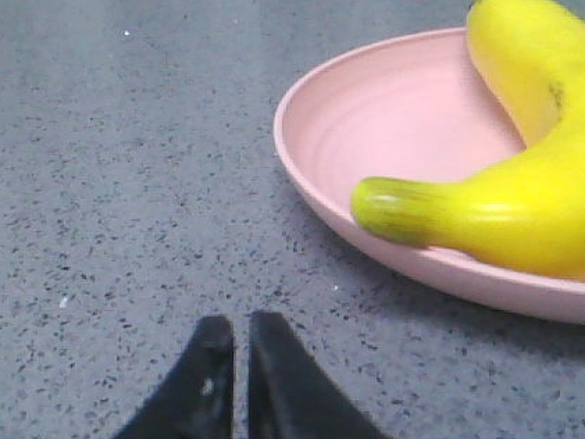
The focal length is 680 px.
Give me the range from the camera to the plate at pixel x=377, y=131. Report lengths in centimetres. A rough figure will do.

30 centimetres

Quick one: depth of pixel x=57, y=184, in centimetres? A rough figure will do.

28 centimetres

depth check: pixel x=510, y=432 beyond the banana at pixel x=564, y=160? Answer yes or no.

no

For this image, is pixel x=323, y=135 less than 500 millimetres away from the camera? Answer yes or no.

yes

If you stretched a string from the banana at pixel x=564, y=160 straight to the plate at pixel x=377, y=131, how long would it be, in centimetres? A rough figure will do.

11 centimetres

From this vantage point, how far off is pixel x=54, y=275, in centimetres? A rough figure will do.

23 centimetres

